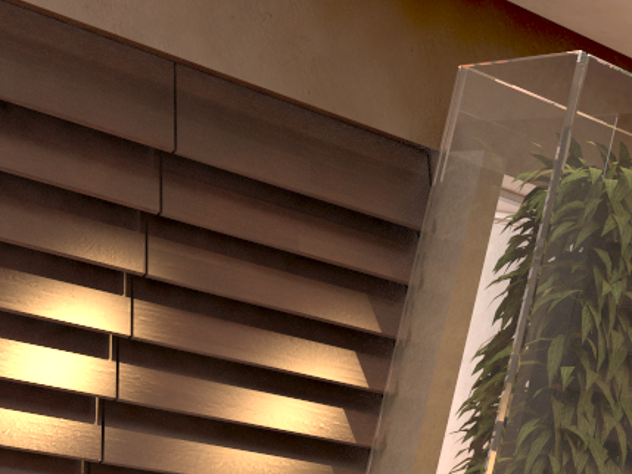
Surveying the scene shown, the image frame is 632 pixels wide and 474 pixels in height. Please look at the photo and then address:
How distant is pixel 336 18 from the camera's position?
14.2 feet

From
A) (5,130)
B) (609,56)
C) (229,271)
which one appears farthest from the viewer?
(609,56)

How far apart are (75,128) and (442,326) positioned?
1.89 metres

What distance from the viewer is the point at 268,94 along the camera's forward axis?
4301mm

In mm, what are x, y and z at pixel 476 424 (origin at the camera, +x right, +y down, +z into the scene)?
(273, 320, 2200)

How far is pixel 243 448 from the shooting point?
4185 mm

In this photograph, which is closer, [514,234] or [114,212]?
[514,234]

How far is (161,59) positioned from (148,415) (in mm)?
1094

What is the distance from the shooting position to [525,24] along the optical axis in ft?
15.5

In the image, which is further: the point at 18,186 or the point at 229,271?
the point at 229,271

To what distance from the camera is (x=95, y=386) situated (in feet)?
12.8

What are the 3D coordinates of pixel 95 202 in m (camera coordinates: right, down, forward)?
(-0.65, -0.10, 3.97)

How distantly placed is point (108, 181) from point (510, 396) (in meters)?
2.01

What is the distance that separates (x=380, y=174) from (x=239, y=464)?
1.08 m

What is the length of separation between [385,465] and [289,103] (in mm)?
2137

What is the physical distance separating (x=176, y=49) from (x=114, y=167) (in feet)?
1.36

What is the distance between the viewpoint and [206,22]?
410 cm

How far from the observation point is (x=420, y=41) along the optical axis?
4.49 m

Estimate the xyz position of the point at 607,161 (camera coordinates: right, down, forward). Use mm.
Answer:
(507, -133, 2256)

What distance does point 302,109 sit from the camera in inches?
172

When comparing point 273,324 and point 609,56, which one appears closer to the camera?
point 273,324

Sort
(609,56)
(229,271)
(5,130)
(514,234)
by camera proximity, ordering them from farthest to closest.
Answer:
(609,56)
(229,271)
(5,130)
(514,234)

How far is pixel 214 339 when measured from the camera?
408 cm
